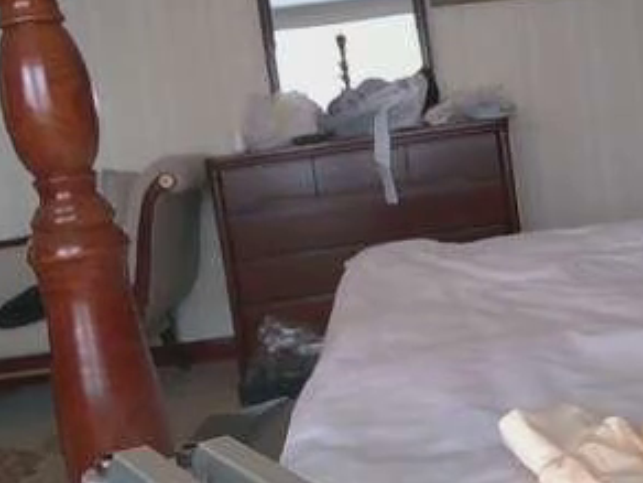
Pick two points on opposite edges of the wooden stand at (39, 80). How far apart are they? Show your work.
Physical span ≈ 7.2 cm
Edges: (1, 88), (87, 71)
Apparent span = √((87 - 1)² + (88 - 71)²) = 88 px
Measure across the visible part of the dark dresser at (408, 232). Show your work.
Physical span ≈ 115.3 cm
Edges: (223, 260), (518, 217)
Apparent span = √((518 - 223)² + (260 - 217)²) = 298 px
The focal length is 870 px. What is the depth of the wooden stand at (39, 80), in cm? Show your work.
Distance from the camera = focal length · physical span / apparent span = 870 · 7.2 / 88 = 71.2 cm
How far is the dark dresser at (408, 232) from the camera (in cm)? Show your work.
Distance from the camera = focal length · physical span / apparent span = 870 · 115.3 / 298 = 336.6 cm
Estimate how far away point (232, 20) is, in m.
3.743
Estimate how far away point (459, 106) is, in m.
3.419
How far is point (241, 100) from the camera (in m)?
3.778
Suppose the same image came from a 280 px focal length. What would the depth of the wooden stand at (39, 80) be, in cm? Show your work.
Distance from the camera = focal length · physical span / apparent span = 280 · 7.2 / 88 = 22.9 cm
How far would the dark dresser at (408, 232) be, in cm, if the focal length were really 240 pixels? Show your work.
Distance from the camera = focal length · physical span / apparent span = 240 · 115.3 / 298 = 92.9 cm
